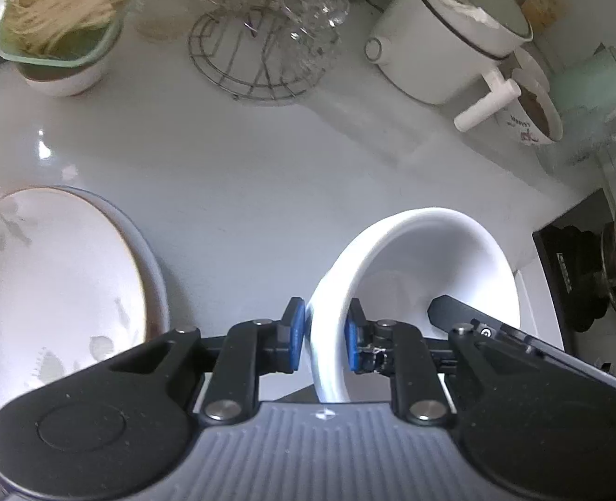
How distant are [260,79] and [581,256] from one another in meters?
0.63

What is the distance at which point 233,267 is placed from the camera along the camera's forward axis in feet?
1.01

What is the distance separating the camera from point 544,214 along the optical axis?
19.97 inches

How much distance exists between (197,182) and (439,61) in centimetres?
32.0

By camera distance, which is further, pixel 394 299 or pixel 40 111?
pixel 40 111

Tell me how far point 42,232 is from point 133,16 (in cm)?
28.6

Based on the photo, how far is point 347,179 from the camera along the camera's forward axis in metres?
0.37

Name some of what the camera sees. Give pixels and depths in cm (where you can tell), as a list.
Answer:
- white bowl [424,267]: 18.8 cm
- countertop [257,165]: 33.8 cm
- wire rack [252,58]

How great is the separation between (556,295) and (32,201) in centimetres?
68.2

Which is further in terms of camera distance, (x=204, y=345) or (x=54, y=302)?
(x=54, y=302)

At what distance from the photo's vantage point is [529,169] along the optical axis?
0.52 metres

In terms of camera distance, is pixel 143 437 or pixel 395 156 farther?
pixel 395 156

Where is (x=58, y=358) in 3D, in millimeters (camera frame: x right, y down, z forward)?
(-201, 91, 217)

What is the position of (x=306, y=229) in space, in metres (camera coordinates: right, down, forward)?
(-0.001, -0.021, 0.341)

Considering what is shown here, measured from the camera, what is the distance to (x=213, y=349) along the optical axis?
0.315ft

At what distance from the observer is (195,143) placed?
320 mm

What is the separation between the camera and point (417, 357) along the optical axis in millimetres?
84

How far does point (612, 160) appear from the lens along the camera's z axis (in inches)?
25.60
